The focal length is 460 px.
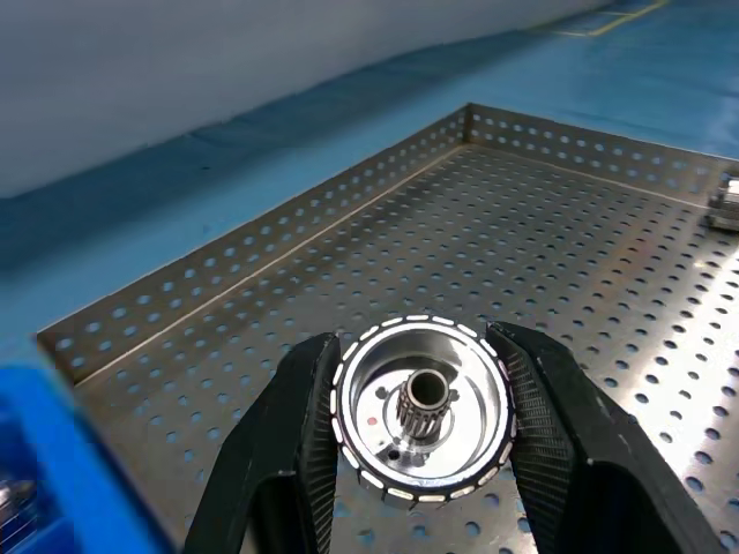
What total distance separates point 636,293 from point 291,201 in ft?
0.753

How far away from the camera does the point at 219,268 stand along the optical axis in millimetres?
289

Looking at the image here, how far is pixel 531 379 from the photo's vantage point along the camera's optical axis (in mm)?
81

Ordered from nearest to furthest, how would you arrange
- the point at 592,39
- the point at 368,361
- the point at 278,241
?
the point at 368,361 < the point at 278,241 < the point at 592,39

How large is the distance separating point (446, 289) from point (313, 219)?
11.3 cm

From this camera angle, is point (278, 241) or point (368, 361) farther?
point (278, 241)

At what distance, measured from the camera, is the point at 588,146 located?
0.382 m

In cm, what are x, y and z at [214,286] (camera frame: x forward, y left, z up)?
(29.1, 10.2, -0.3)

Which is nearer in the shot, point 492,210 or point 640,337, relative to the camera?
point 640,337

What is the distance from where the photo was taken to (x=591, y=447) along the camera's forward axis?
0.208 feet

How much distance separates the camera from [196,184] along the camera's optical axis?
1.422 feet

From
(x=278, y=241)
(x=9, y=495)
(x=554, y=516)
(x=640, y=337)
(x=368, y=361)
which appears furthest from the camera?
(x=278, y=241)

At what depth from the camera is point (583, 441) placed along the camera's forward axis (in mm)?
64

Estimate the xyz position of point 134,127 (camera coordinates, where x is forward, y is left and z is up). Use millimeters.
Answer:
(493, 262, 171)

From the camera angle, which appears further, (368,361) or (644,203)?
(644,203)

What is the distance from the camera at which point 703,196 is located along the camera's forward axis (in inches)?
13.49

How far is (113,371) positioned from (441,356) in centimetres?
22.9

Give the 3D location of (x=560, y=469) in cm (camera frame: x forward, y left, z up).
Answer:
(6.8, -2.8, -2.8)

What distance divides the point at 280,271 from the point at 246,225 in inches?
1.66

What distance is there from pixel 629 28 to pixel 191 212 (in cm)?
87.1

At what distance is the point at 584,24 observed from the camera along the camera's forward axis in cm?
85.5

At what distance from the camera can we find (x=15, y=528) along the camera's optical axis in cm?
17.3

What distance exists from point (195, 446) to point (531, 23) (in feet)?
3.130
